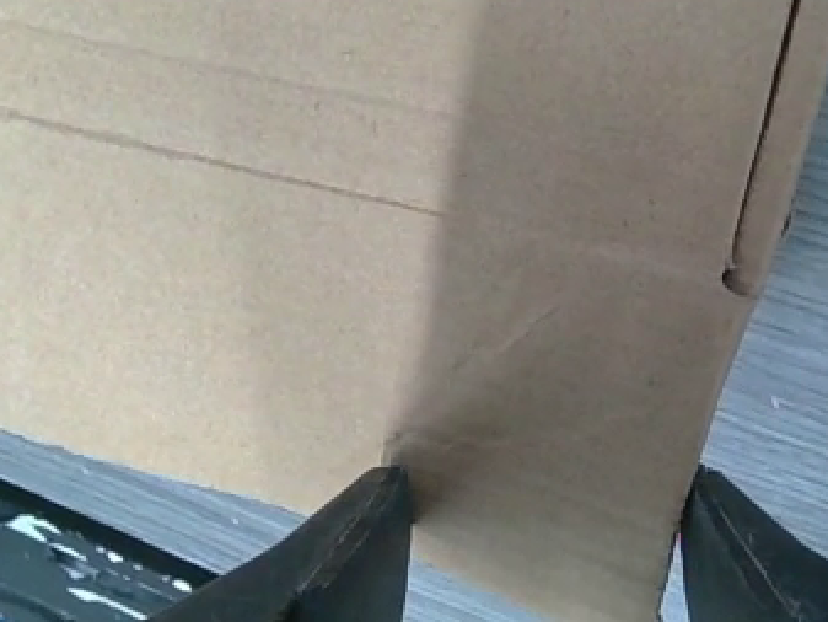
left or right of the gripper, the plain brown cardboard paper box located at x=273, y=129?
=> Left.
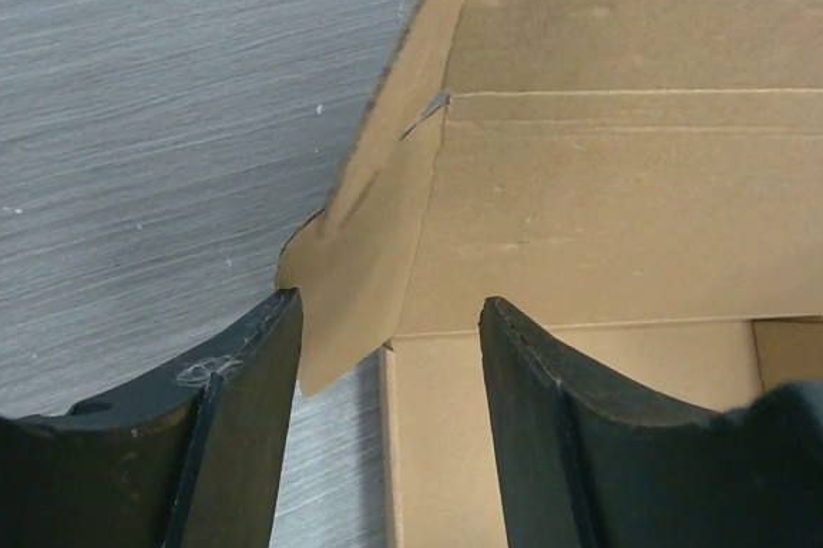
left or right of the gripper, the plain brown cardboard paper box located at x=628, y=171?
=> Right.
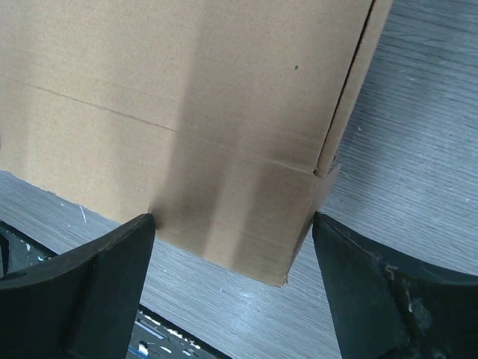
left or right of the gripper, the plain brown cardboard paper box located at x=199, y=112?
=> Left.
